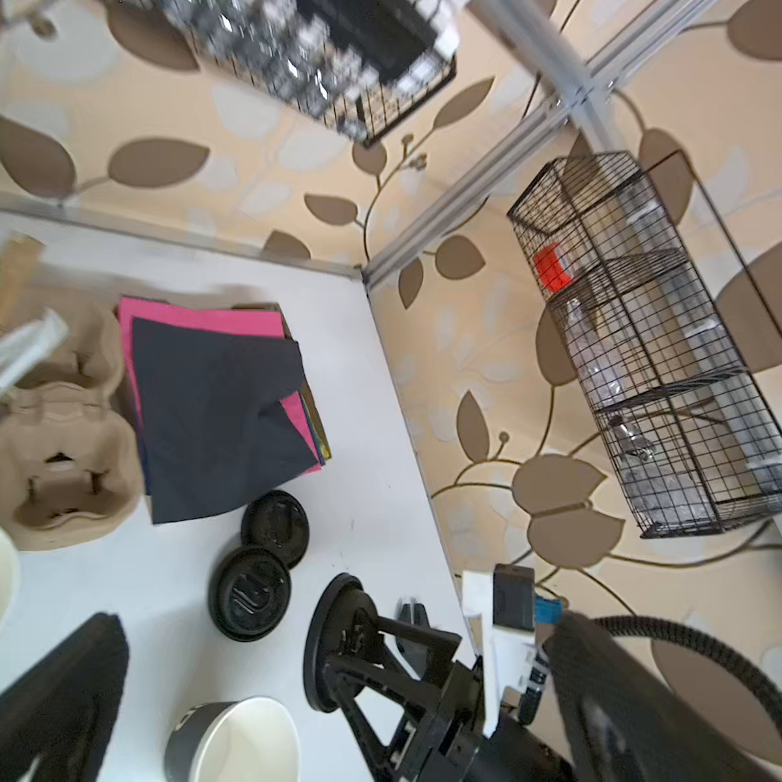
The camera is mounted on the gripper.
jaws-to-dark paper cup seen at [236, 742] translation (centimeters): left 9.1, down 34.4, forward 15.4
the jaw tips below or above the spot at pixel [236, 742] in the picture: above
